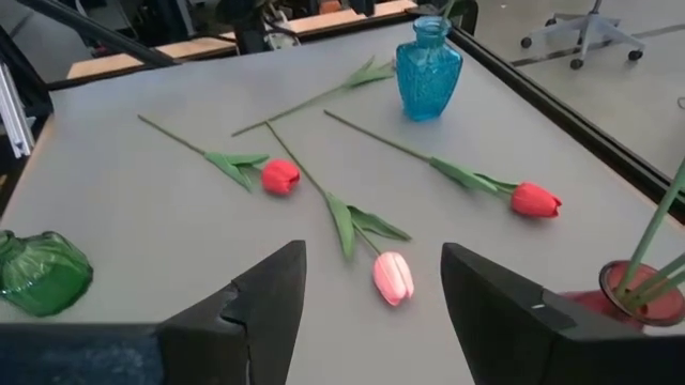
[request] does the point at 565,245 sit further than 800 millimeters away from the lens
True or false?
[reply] False.
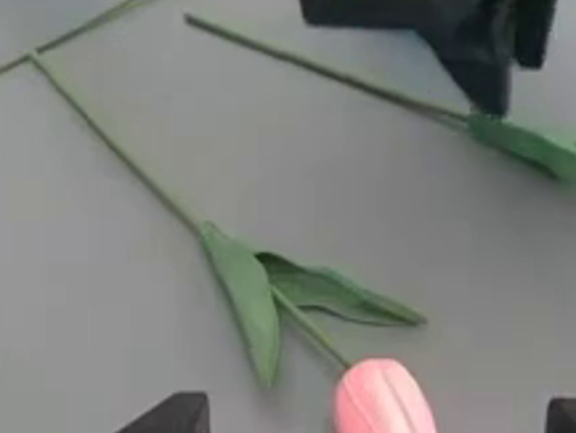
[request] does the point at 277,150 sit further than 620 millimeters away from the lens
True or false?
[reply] False.
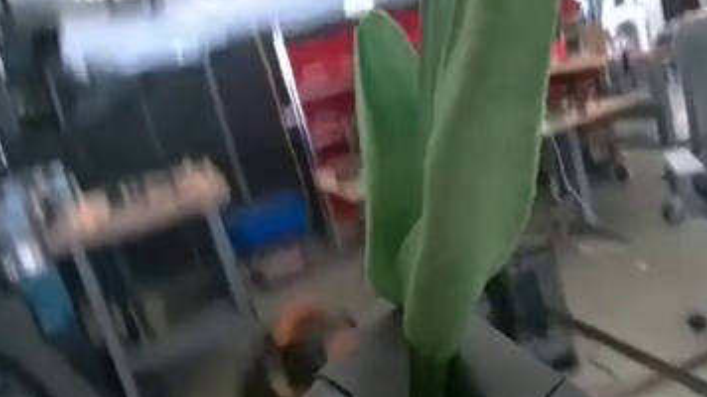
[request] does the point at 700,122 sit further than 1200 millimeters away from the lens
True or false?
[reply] True.
